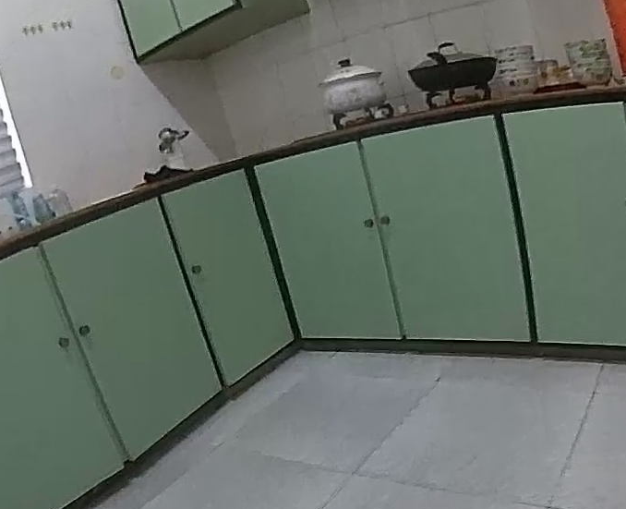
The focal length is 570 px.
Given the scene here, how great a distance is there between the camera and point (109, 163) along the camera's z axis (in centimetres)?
222.8

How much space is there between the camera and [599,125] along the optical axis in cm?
134.6

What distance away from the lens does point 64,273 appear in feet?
4.73

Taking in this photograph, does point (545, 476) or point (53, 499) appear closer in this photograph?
point (545, 476)

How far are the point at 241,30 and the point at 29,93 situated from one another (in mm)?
939

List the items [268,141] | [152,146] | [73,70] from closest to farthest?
1. [73,70]
2. [152,146]
3. [268,141]

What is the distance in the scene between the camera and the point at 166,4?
2.17 m

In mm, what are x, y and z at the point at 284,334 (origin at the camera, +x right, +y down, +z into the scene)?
(-108, 309, 2164)

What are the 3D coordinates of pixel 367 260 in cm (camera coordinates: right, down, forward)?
(18.5, 1.9, 192.3)

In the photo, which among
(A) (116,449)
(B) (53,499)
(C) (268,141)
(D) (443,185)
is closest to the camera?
(B) (53,499)

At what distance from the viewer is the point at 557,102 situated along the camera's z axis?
139.7cm

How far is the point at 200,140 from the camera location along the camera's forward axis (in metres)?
2.62

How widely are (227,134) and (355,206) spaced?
115.1 centimetres

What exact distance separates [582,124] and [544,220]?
0.30 meters

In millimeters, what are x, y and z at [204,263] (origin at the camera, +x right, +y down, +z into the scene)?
(-359, 26, 1877)

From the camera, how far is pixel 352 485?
1.25 m

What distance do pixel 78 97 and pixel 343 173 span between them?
3.775ft

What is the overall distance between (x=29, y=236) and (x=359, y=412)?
3.460 feet

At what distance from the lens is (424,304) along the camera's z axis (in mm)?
1850

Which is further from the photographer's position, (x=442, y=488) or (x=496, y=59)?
(x=496, y=59)

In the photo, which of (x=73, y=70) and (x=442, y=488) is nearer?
(x=442, y=488)

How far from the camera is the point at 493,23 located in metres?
1.93

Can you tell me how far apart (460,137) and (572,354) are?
72.1 cm
